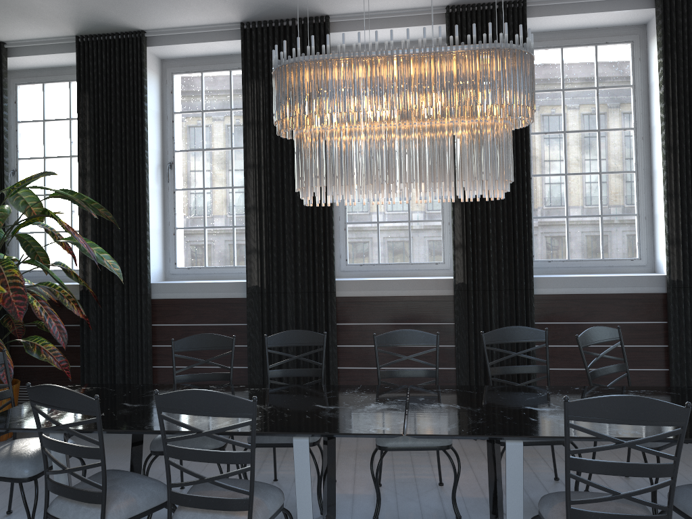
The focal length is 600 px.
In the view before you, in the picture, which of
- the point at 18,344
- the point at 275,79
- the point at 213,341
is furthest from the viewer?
the point at 18,344

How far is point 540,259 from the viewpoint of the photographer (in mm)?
4895

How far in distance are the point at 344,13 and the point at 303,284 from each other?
216 cm

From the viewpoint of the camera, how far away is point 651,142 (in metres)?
4.74

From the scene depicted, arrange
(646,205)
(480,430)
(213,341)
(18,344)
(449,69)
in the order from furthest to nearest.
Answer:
(18,344) > (646,205) > (213,341) > (449,69) > (480,430)

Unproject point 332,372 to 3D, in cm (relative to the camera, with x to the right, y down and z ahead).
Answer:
(-11, 107, 469)

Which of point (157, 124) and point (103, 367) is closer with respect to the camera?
point (103, 367)

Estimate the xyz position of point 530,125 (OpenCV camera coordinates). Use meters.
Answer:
(1.52, -0.91, 4.93)

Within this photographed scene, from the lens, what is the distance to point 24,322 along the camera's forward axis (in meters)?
5.16

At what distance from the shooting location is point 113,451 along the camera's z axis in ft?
14.6

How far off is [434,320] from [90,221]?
295 cm

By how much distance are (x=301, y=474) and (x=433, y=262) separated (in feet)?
8.90

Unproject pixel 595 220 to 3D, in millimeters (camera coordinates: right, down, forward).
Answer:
(2012, -120, 4839)

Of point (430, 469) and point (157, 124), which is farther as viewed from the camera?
point (157, 124)

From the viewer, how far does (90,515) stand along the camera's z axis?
7.86ft

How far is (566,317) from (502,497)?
1777 millimetres

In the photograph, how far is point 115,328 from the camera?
4.92 metres

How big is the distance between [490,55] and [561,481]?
262 cm

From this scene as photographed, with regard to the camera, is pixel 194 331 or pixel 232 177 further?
pixel 232 177

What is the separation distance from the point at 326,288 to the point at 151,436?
1.83 meters

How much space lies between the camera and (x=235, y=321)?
4888mm

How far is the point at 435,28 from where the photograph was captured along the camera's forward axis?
15.7ft

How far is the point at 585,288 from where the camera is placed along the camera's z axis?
4496mm
